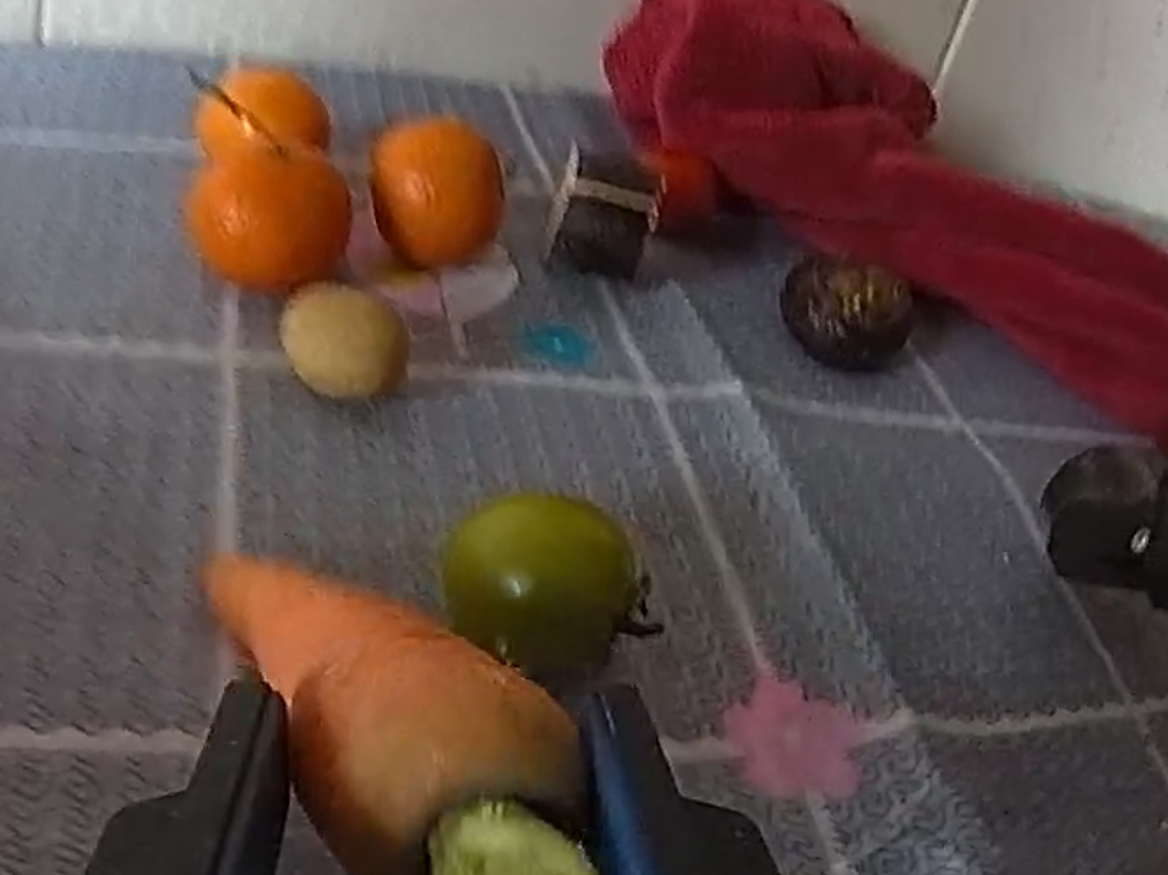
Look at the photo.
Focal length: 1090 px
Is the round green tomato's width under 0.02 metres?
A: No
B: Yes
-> A
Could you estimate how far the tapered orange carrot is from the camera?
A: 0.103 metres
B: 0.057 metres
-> A
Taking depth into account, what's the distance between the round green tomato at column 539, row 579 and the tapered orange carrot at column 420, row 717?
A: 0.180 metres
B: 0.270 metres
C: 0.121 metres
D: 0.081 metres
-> D
